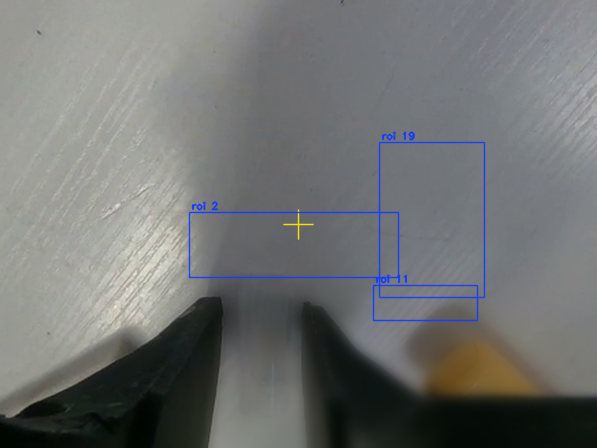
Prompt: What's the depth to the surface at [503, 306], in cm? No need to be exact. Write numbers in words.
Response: Fifteen centimetres

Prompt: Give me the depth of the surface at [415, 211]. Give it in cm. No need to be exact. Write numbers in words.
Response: Fourteen centimetres

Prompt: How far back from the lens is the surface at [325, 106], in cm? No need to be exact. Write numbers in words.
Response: Thirteen centimetres

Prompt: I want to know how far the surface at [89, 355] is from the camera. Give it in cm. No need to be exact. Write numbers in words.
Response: Fifteen centimetres

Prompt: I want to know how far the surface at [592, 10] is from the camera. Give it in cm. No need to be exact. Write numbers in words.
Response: Thirteen centimetres

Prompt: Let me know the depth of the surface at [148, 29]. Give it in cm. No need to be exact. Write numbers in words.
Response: Thirteen centimetres

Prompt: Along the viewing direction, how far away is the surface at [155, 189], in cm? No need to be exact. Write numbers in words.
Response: Fourteen centimetres

